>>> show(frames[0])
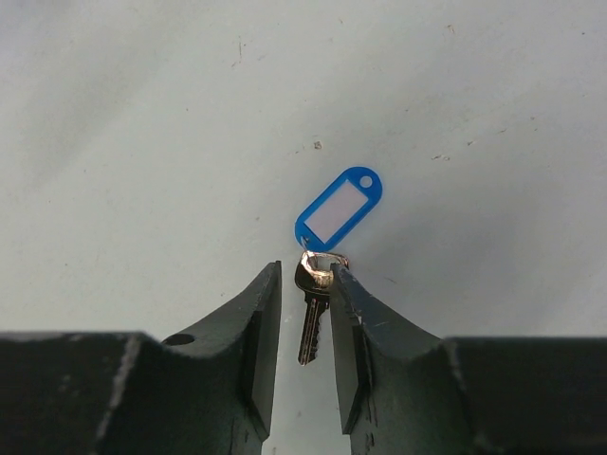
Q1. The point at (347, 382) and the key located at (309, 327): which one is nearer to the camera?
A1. the point at (347, 382)

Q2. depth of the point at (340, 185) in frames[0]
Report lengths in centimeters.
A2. approximately 17.8 centimeters

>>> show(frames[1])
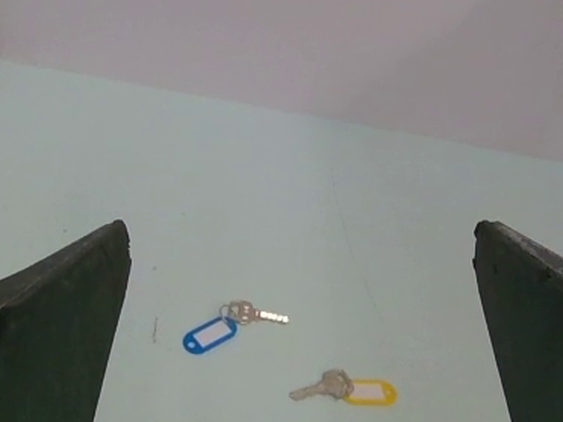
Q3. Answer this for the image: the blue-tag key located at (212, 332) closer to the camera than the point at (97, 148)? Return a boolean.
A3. true

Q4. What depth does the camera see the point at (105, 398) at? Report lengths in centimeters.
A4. approximately 43.6 centimeters

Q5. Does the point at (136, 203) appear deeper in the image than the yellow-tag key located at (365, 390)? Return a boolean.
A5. true

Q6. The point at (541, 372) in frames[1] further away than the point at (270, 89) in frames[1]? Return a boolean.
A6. false

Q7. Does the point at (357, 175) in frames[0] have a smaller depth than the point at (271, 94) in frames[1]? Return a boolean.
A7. true

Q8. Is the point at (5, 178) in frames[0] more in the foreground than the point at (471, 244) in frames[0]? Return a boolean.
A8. false

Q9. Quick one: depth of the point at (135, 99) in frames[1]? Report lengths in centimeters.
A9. approximately 73.4 centimeters

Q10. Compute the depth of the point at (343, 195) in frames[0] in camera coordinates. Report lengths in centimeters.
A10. approximately 17.7 centimeters

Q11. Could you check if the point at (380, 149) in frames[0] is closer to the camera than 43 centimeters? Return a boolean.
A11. true

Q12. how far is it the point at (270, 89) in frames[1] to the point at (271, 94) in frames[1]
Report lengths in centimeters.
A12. approximately 0.8 centimeters

